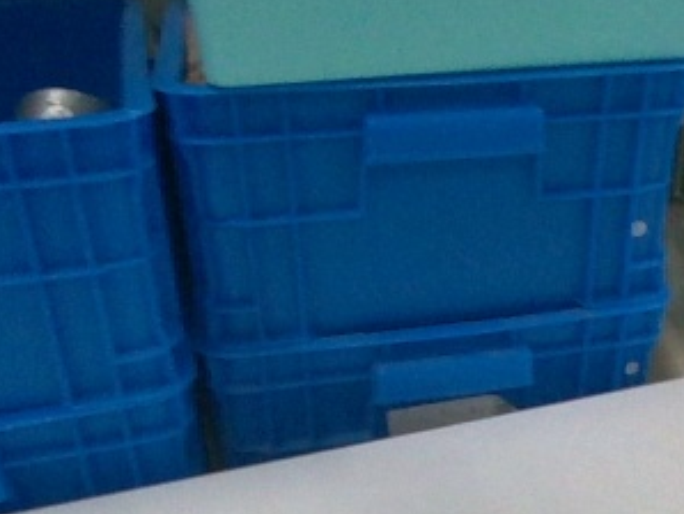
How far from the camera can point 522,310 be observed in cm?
61.0

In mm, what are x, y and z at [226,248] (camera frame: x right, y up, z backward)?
(-66, 4, -559)

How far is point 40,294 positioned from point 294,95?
169 millimetres

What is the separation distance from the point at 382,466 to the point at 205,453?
0.440 feet

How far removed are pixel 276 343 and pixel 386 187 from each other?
11.8 centimetres

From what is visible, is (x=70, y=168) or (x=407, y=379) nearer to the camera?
(x=70, y=168)

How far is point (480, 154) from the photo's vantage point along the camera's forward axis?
542 millimetres

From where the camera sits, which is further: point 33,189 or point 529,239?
point 529,239

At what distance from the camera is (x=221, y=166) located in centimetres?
53.9

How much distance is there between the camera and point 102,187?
0.491 m

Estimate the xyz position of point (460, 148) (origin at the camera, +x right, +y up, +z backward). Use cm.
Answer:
(6.8, 6.2, -54.0)

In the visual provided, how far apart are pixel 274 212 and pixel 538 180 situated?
16.1 centimetres

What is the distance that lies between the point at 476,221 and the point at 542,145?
0.064 meters

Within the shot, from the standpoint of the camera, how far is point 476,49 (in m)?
0.527

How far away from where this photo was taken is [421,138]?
534 mm

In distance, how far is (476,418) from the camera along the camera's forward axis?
2.054ft

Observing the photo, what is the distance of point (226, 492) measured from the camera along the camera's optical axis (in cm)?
53.7

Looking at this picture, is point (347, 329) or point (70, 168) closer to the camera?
point (70, 168)

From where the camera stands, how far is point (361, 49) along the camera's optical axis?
516mm

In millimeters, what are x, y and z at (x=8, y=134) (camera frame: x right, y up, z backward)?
(-152, 55, -467)

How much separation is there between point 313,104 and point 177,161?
8.4 centimetres
